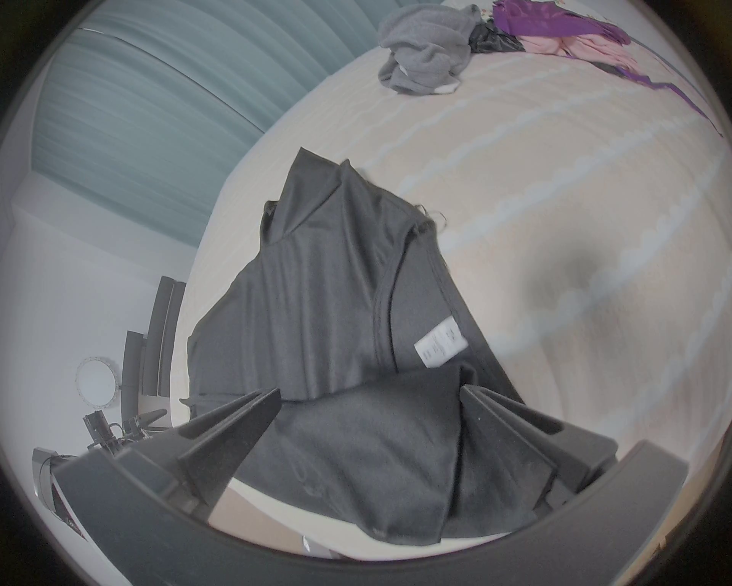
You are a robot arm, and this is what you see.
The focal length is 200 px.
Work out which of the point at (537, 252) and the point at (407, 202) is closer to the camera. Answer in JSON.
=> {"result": "point at (537, 252)"}
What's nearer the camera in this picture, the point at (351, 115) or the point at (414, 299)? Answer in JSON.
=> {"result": "point at (414, 299)"}
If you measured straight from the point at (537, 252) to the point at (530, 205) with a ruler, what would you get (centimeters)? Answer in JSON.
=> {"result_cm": 3.7}
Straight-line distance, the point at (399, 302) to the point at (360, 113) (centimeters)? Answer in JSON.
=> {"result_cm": 35.5}
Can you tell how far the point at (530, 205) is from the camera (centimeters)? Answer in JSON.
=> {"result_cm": 10.8}
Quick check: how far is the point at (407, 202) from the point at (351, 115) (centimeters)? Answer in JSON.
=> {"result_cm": 28.7}
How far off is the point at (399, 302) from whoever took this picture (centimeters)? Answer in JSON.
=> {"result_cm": 13.9}
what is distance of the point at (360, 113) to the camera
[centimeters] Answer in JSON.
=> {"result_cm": 27.6}
